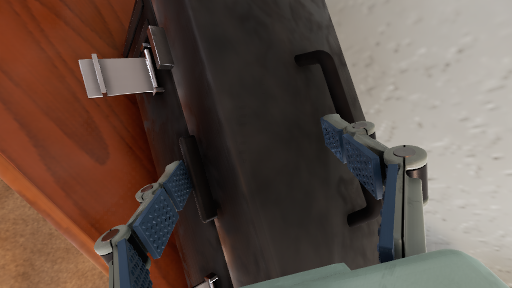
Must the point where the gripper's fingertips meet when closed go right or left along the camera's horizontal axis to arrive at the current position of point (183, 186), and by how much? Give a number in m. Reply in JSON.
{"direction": "left", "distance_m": 0.053}

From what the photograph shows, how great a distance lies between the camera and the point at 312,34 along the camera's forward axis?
0.25 m

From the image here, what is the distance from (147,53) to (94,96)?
0.200 ft

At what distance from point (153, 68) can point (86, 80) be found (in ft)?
0.18

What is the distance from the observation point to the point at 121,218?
252 mm

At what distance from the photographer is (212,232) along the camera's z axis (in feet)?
0.63

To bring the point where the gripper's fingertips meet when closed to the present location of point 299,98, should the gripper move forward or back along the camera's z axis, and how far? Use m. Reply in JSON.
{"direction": "forward", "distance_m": 0.035}

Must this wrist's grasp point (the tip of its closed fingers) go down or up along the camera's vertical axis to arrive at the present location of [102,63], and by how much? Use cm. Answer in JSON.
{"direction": "up", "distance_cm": 8.4}

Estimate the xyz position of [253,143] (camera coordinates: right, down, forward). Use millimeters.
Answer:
(-2, 0, 160)

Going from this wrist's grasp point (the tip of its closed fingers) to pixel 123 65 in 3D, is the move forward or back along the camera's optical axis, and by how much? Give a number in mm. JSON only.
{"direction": "forward", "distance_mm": 43}

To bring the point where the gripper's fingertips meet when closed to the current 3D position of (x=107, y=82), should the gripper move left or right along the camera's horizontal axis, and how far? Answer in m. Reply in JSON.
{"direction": "left", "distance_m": 0.134}

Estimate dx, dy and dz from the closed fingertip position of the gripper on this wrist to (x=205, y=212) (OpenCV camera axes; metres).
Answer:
(-0.038, 0.042, 0.003)

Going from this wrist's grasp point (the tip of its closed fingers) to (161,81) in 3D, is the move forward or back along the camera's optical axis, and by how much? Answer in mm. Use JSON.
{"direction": "forward", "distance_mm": 44}

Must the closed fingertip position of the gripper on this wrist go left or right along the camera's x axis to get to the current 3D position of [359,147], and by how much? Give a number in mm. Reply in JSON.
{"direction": "right", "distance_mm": 54}

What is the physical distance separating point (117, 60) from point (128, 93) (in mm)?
33

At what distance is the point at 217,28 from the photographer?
0.540 feet

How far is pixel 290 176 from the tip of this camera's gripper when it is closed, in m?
0.03

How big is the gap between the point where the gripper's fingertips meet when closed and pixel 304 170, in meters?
0.05

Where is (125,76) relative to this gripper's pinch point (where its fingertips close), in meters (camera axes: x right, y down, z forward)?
(-0.122, -0.075, 0.042)

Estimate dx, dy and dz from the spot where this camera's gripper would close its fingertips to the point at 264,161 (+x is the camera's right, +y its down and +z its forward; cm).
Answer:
(0.7, 0.2, -0.8)
